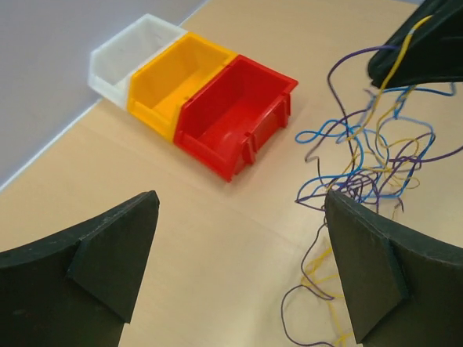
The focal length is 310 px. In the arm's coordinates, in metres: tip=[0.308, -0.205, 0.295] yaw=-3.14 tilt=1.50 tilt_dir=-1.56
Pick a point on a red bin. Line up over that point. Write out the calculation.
Red bin: pixel (232, 116)
Spot straight below the gripper: (278, 304)
Gap right in the picture ≈ -0.065 m
Gap up in the picture ≈ 0.304 m
Picture right, in the arm's axes = (cos(yaw), sin(yaw)) = (cos(-3.14), sin(-3.14)) = (-1.000, -0.002)
Picture up, in the arm's axes = (-sin(yaw), cos(yaw)) = (0.002, -1.000)
Move = gap right × picture right + gap up × picture up = -0.065 × (-1.000, -0.002) + 0.304 × (0.002, -1.000) = (0.066, -0.304) m
Goal = tip + move = (0.308, -0.205) + (0.066, -0.304) = (0.374, -0.509) m
Length of the move = √(0.066² + (-0.304)²) = 0.311 m
Lined up to begin with (within 0.02 m)? 0.311 ≥ 0.02, so no
